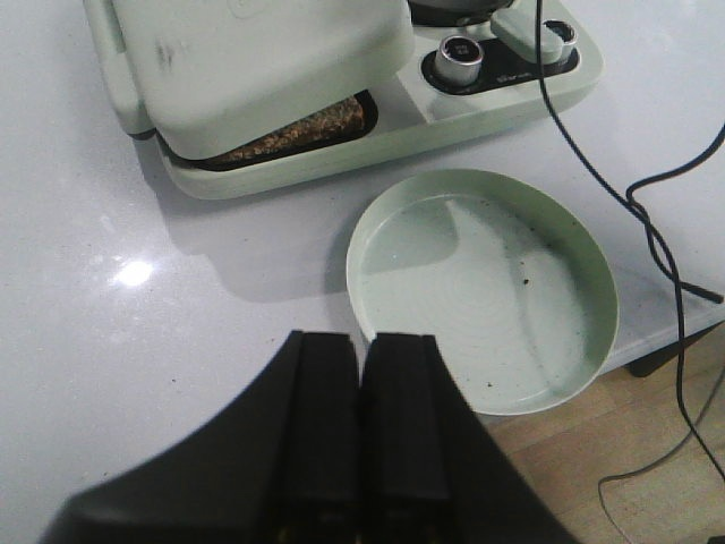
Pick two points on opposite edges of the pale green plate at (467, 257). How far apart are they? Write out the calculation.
Real size ≈ 18.1 cm
Edge pixels: (368, 208), (602, 363)
Apparent size = √((602 - 368)² + (363 - 208)²) = 281 px
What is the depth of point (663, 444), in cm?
113.1
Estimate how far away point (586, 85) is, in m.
0.42
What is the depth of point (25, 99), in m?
0.43
